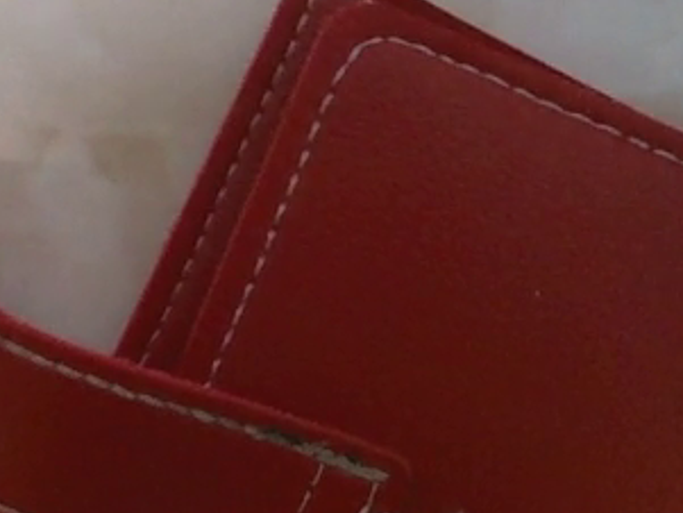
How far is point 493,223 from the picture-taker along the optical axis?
0.298 ft

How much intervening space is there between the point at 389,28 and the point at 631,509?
0.054m

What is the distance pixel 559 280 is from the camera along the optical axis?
9.2cm

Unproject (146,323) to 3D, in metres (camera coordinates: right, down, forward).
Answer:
(-0.022, 0.008, 0.098)

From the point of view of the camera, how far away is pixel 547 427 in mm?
93

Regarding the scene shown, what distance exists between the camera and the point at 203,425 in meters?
0.087

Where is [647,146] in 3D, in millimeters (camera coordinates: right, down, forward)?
(29, -10, 91)

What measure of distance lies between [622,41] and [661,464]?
47 mm

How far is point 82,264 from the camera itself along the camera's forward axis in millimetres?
108

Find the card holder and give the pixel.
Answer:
[559,321]

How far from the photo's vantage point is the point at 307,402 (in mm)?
92

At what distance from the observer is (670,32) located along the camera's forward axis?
10.7 centimetres

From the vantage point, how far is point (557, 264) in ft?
0.300

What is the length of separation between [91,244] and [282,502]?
1.59 inches
